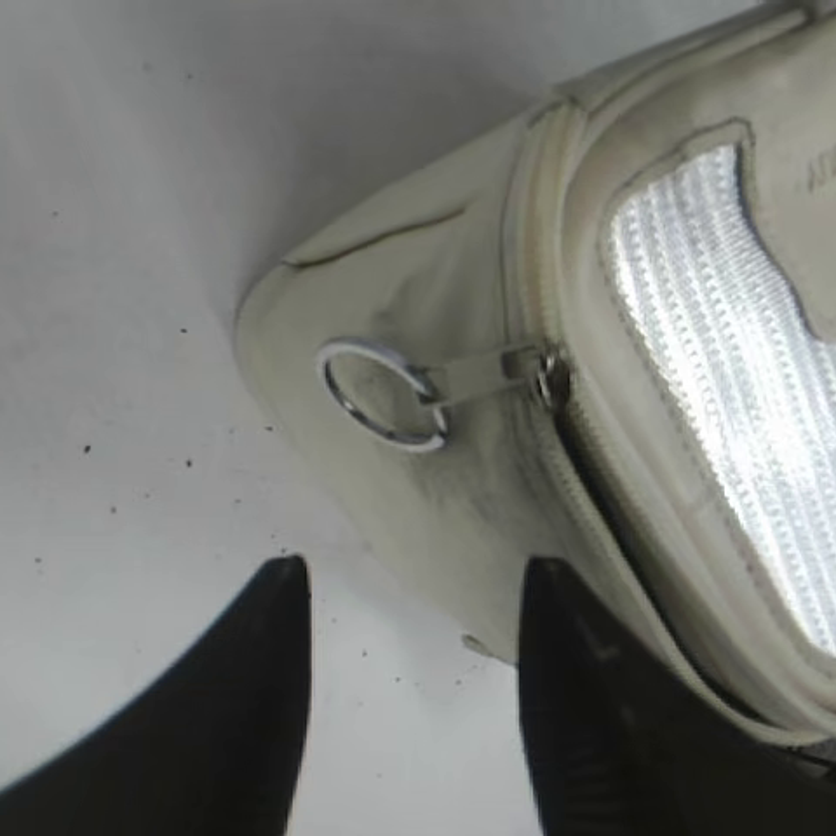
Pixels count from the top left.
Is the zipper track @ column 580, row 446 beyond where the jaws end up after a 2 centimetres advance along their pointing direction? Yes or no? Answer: yes
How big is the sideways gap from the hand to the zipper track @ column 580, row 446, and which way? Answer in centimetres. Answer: 2.8 centimetres to the right
